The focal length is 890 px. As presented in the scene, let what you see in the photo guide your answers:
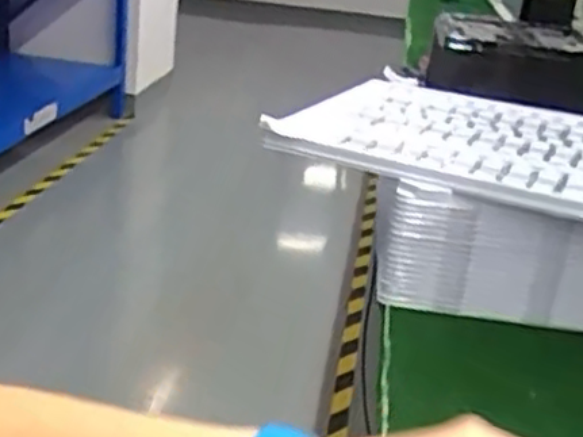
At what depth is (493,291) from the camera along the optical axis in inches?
29.49

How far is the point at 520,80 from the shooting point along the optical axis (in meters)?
1.221

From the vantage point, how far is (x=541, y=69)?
1.189 m

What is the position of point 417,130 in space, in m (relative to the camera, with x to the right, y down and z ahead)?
(0.123, -0.085, 0.875)

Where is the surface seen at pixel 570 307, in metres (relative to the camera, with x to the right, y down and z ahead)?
(0.252, 0.081, 0.810)

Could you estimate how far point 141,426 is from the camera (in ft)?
1.233

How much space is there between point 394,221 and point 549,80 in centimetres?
56.3

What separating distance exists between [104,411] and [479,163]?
0.477 metres

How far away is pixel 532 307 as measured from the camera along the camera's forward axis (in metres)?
0.755

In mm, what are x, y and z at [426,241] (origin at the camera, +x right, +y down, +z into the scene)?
(111, 19, 737)

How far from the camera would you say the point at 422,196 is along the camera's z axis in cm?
72.3

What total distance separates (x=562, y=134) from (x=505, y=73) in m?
0.352

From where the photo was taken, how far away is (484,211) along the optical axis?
72.2 cm

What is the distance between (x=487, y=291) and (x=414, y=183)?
113 mm

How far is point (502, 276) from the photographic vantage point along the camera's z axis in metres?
0.748

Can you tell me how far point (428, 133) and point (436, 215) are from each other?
6.31 inches

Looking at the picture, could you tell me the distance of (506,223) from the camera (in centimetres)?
72.9
